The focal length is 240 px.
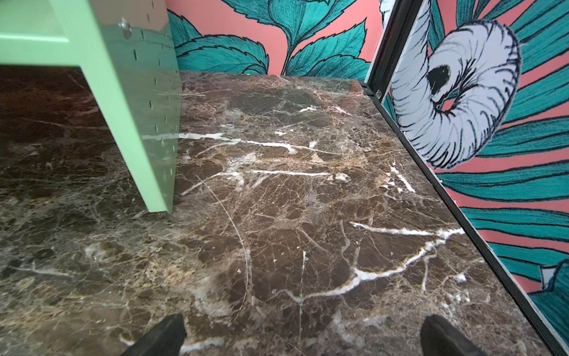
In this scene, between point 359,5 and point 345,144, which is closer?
point 345,144

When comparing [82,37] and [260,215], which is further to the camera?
[260,215]

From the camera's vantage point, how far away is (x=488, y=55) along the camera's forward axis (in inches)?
10.60

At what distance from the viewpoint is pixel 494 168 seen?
0.865ft

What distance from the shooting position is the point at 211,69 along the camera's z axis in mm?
413

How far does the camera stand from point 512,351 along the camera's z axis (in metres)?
0.152

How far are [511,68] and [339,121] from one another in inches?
7.58

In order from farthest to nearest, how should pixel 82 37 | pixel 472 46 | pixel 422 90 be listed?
pixel 422 90, pixel 472 46, pixel 82 37

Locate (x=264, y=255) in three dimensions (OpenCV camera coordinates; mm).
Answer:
(-15, 58, 187)

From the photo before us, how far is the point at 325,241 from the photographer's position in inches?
7.87

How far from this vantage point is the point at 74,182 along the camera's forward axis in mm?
218

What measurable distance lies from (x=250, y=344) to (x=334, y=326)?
0.057 metres

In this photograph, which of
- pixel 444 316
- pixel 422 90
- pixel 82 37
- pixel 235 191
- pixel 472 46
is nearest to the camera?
pixel 82 37

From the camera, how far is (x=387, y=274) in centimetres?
18.4

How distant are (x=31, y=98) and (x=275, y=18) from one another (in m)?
0.317

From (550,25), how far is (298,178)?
0.275 metres

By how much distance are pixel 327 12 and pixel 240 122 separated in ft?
0.773

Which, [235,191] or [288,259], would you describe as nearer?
[288,259]

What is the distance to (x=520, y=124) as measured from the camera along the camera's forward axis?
0.779 feet

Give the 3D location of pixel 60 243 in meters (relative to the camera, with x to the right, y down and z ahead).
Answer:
(-0.161, 0.045, 0.181)

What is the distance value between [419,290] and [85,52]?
9.58 inches

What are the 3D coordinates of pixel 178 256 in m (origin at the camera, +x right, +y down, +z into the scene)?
(-0.079, 0.056, 0.181)

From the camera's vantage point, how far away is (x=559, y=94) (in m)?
0.207
